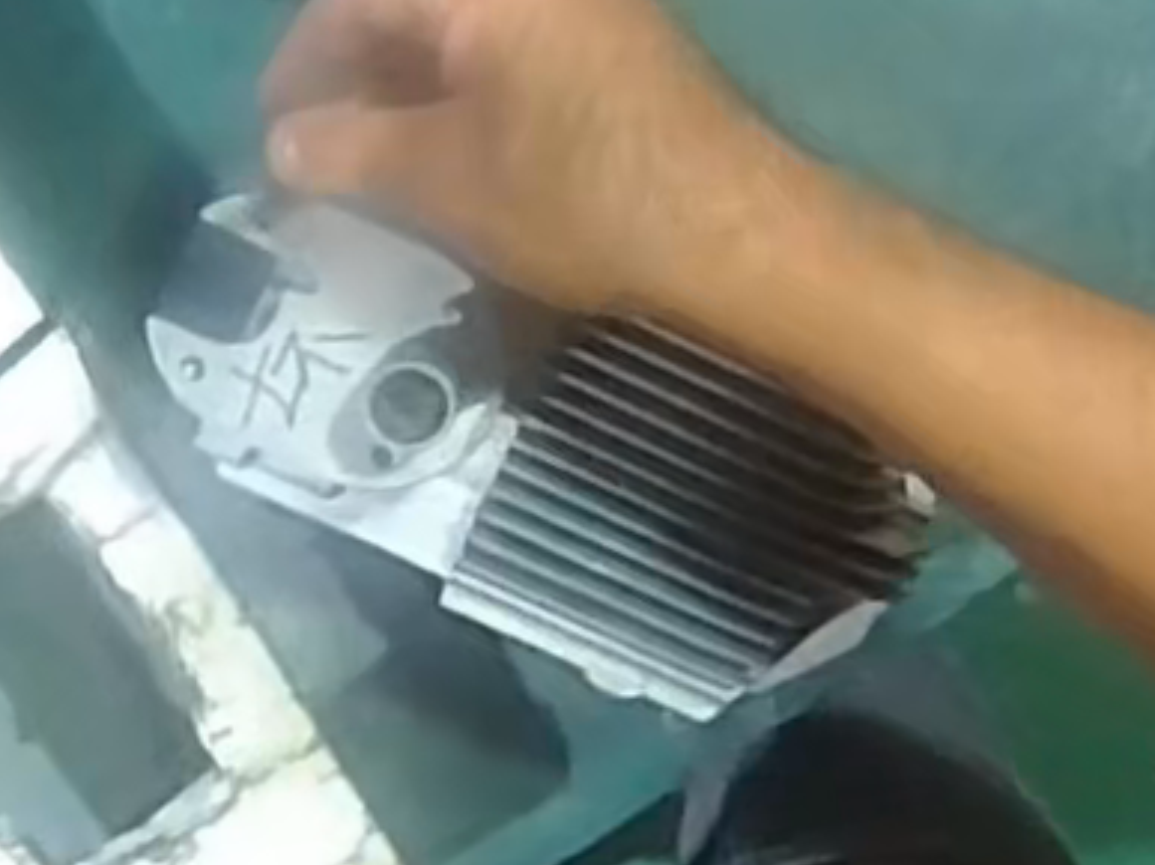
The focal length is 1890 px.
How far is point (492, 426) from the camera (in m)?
0.503
